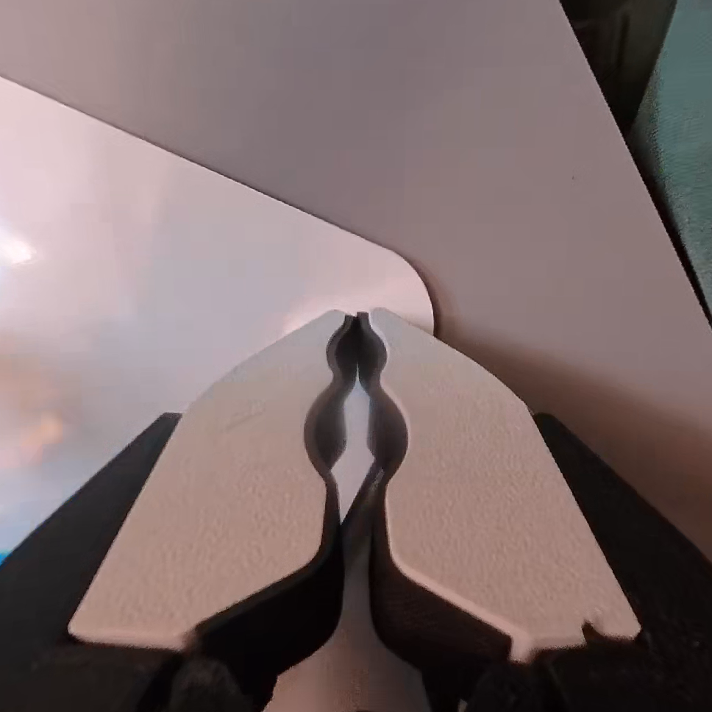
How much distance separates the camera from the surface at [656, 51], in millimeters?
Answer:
about 141 millimeters
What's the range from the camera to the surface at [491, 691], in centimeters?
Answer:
about 5.8 centimeters
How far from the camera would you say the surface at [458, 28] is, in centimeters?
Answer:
about 15.4 centimeters
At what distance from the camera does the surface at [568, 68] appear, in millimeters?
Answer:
about 145 millimeters
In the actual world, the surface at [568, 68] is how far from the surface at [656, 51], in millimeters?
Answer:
about 20 millimeters
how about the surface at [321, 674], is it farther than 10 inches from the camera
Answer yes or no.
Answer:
no
